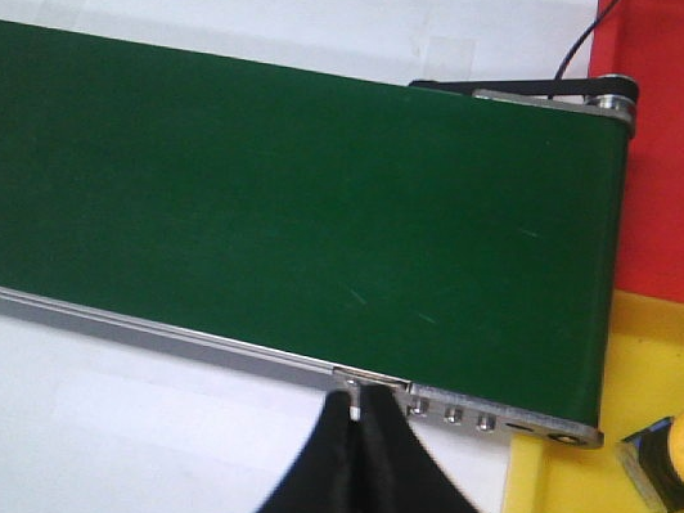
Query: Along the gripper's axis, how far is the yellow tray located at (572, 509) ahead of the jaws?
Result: 15.0 cm from the fingertips.
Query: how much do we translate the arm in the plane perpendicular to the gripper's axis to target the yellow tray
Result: Slide 10.2 cm to the right and 14.6 cm down.
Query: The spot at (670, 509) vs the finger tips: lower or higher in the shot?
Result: In the shot, the spot at (670, 509) appears lower than the finger tips.
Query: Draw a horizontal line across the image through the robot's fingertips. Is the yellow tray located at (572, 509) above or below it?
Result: In the image, the yellow tray located at (572, 509) is below the robot's fingertips.
